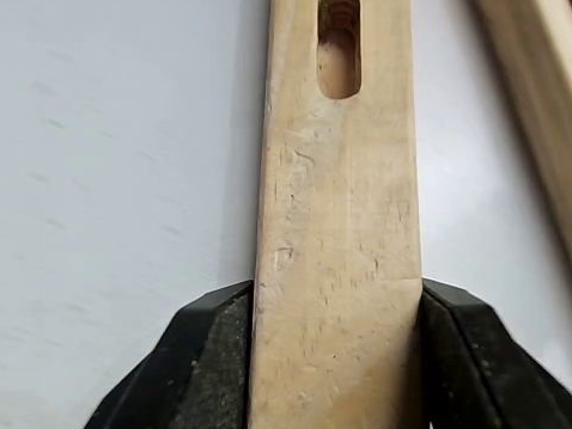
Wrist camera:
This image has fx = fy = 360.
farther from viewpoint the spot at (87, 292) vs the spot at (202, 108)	spot at (202, 108)
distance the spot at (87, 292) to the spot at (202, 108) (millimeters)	64
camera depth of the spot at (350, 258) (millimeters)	83
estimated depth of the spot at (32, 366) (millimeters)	91
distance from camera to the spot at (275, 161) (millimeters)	97
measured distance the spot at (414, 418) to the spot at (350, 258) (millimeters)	37
